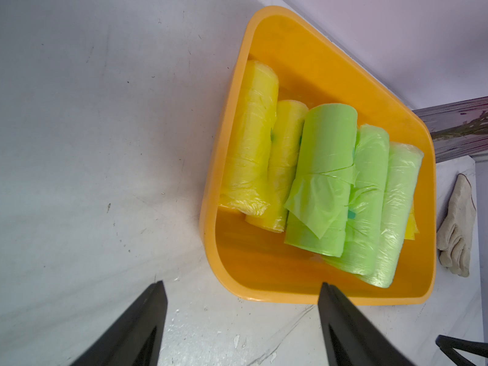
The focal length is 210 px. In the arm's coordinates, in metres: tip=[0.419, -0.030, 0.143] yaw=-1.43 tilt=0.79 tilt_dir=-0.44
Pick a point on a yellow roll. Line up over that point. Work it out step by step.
Yellow roll: at (286, 134)
Going straight down, the gripper lands at: (214, 271)
Gap right in the image ≈ 0.080 m
Gap up in the image ≈ 0.113 m
Image right, in the arm's axes = (cos(yaw), sin(yaw)) = (cos(-1.43), sin(-1.43)) = (0.140, -0.990)
Image up, in the arm's axes = (-sin(yaw), cos(yaw)) = (0.990, 0.140)
Move = gap right * image right + gap up * image up = 0.080 * (0.140, -0.990) + 0.113 * (0.990, 0.140) = (0.123, -0.063) m
New position = tip + move = (0.419, -0.030) + (0.123, -0.063) = (0.542, -0.093) m
Length of the move = sqrt(0.123^2 + (-0.063)^2) = 0.138 m
Lined up to begin with (within 0.02 m)? 0.138 >= 0.02, so no
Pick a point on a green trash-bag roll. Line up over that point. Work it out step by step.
Green trash-bag roll: at (317, 202)
Going straight down, the gripper lands at: (214, 271)
Gap right in the image ≈ 0.079 m
Gap up in the image ≈ 0.044 m
Image right, in the arm's axes = (cos(yaw), sin(yaw)) = (cos(-1.43), sin(-1.43)) = (0.140, -0.990)
Image up, in the arm's axes = (-sin(yaw), cos(yaw)) = (0.990, 0.140)
Move = gap right * image right + gap up * image up = 0.079 * (0.140, -0.990) + 0.044 * (0.990, 0.140) = (0.055, -0.072) m
New position = tip + move = (0.419, -0.030) + (0.055, -0.072) = (0.474, -0.102) m
Length of the move = sqrt(0.055^2 + (-0.072)^2) = 0.091 m
Lined up to begin with (within 0.02 m)? 0.091 >= 0.02, so no
